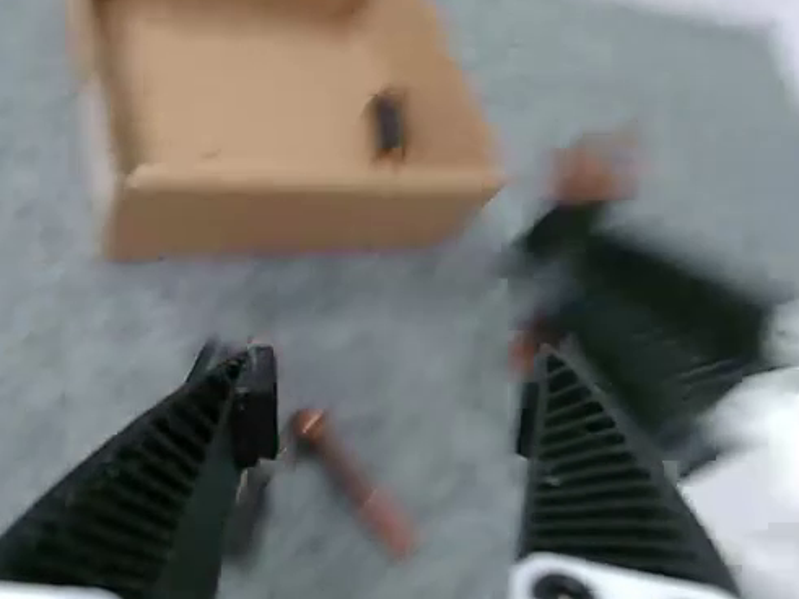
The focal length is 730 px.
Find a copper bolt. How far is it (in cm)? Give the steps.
Pixel: (381, 513)
Endpoints: (298, 410), (409, 552)
Size in pixels = sqrt((409 - 298)^2 + (552 - 410)^2) = 180 px
True size: about 7.1 cm
Depth = focal length * true size / size in pixels = 730 * 7.1 / 180 = 28.8 cm
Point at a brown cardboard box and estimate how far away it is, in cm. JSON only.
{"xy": [240, 28], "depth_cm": 41.9}
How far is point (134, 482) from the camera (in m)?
0.095
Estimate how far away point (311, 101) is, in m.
0.407
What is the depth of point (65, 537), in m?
0.085
